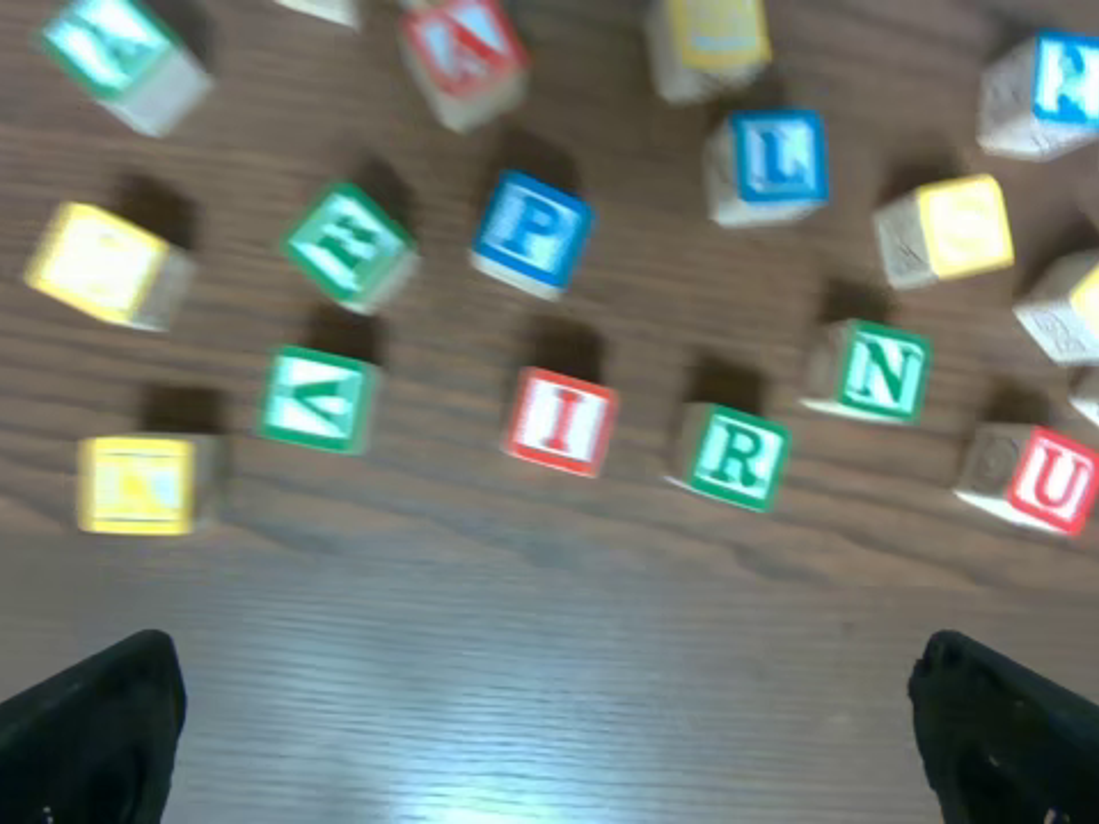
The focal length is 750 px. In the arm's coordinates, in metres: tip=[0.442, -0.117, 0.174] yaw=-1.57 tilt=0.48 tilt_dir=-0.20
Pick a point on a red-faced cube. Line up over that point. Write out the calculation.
Red-faced cube: at (564, 415)
Spot straight below the gripper: (486, 510)
Offset right in the image ≈ 0.024 m
Offset up in the image ≈ 0.035 m
Image right, in the arm's axes = (cos(yaw), sin(yaw)) = (cos(-1.57), sin(-1.57)) = (0.001, -1.000)
Image up, in the arm's axes = (-sin(yaw), cos(yaw)) = (1.000, 0.001)
Move = offset right · image right + offset up · image up = 0.024 · (0.001, -1.000) + 0.035 · (1.000, 0.001) = (0.035, -0.024) m
Target = tip + move = (0.442, -0.117) + (0.035, -0.024) = (0.477, -0.141) m
Length of the move = √(0.035² + (-0.024)²) = 0.042 m
Already lined up (within 0.02 m)? 0.042 ≥ 0.02, so no
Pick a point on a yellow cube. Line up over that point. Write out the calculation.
Yellow cube: at (106, 266)
Spot straight below the gripper: (486, 510)
Offset right in the image ≈ -0.121 m
Offset up in the image ≈ 0.079 m
Image right, in the arm's axes = (cos(yaw), sin(yaw)) = (cos(-1.57), sin(-1.57)) = (0.001, -1.000)
Image up, in the arm's axes = (-sin(yaw), cos(yaw)) = (1.000, 0.001)
Move = offset right · image right + offset up · image up = -0.121 · (0.001, -1.000) + 0.079 · (1.000, 0.001) = (0.079, 0.121) m
Target = tip + move = (0.442, -0.117) + (0.079, 0.121) = (0.521, 0.004) m
Length of the move = √(0.079² + 0.121²) = 0.145 m
Already lined up (within 0.02 m)? 0.145 ≥ 0.02, so no
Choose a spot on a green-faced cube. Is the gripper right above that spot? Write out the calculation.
Green-faced cube: at (349, 243)
Spot straight below the gripper: (486, 510)
Offset right in the image ≈ -0.046 m
Offset up in the image ≈ 0.089 m
Image right, in the arm's axes = (cos(yaw), sin(yaw)) = (cos(-1.57), sin(-1.57)) = (0.001, -1.000)
Image up, in the arm's axes = (-sin(yaw), cos(yaw)) = (1.000, 0.001)
Move = offset right · image right + offset up · image up = -0.046 · (0.001, -1.000) + 0.089 · (1.000, 0.001) = (0.089, 0.046) m
Target = tip + move = (0.442, -0.117) + (0.089, 0.046) = (0.531, -0.071) m
Length of the move = √(0.089² + 0.046²) = 0.100 m
Lined up (within 0.02 m)? 0.100 ≥ 0.02, so no
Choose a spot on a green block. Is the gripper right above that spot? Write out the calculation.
Green block: at (731, 445)
Spot straight below the gripper: (486, 510)
Offset right in the image ≈ 0.081 m
Offset up in the image ≈ 0.026 m
Image right, in the arm's axes = (cos(yaw), sin(yaw)) = (cos(-1.57), sin(-1.57)) = (0.001, -1.000)
Image up, in the arm's axes = (-sin(yaw), cos(yaw)) = (1.000, 0.001)
Move = offset right · image right + offset up · image up = 0.081 · (0.001, -1.000) + 0.026 · (1.000, 0.001) = (0.026, -0.081) m
Target = tip + move = (0.442, -0.117) + (0.026, -0.081) = (0.468, -0.198) m
Length of the move = √(0.026² + (-0.081)²) = 0.085 m
Lined up (within 0.02 m)? 0.085 ≥ 0.02, so no
